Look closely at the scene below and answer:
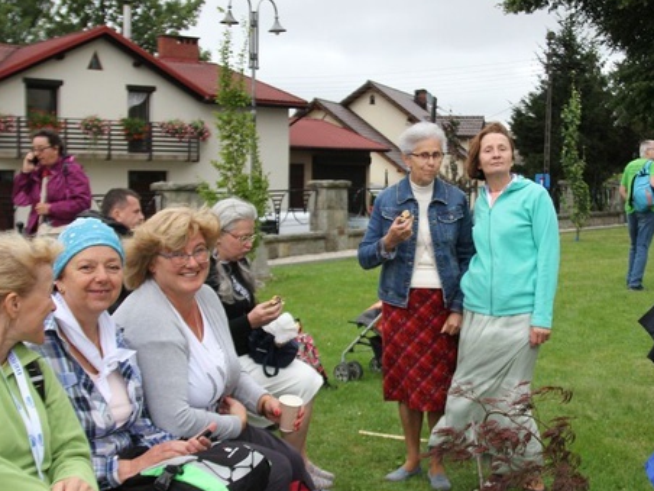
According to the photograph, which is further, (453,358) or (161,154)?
(161,154)

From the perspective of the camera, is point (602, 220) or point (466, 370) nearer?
point (466, 370)

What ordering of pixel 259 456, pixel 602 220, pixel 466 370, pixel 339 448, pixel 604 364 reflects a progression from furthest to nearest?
pixel 602 220, pixel 604 364, pixel 339 448, pixel 466 370, pixel 259 456

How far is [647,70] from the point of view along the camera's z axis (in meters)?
28.0

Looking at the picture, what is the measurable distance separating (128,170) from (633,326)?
25814 millimetres

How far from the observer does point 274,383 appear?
4451mm

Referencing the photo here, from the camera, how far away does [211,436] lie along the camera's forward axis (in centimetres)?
341

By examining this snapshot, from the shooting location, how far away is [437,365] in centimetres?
449

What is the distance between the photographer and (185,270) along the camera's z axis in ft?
11.6

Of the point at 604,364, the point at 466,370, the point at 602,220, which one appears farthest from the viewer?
the point at 602,220

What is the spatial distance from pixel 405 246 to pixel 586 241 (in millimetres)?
16389

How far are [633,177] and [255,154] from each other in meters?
5.17

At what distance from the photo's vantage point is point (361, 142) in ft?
136

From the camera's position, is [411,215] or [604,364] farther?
[604,364]

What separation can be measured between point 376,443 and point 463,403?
3.97 ft

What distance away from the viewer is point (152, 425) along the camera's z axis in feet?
10.9

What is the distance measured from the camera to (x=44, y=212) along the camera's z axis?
7504 millimetres

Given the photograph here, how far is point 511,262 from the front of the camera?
13.7 ft

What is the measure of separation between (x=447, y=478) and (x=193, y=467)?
2021mm

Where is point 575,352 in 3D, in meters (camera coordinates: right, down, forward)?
(2.27, 0.98, 7.53)

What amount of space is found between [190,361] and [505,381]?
1.58m

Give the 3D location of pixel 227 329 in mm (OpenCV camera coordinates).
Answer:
(-444, 380, 3848)

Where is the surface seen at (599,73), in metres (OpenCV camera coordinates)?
(12.10, -7.65, 36.75)
